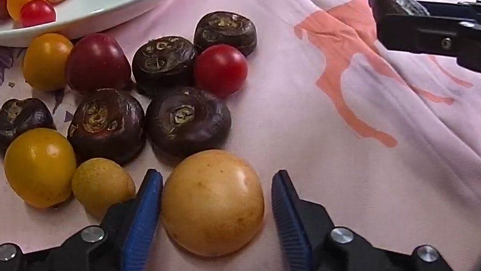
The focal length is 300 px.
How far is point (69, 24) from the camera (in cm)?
17.2
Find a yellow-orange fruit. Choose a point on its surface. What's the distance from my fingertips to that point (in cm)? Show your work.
Where the fingertips would meet: pixel (216, 182), depth ≈ 13.1 cm
Yellow-orange fruit: pixel (212, 204), depth ≈ 10.1 cm
Forward = object depth - fingertip depth = 10.1 - 13.1 = -3.0 cm
Right of the fingertips ≈ -0.1 cm
Down from the fingertips ≈ 0.0 cm
Straight-line distance = √(forward² + right² + down²) = √((-3.0)² + (-0.1)² + 0.0²) = 3.0 cm
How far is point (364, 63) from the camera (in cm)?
18.7
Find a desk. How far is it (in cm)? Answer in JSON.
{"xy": [367, 174], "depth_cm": 12.8}
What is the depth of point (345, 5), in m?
0.240
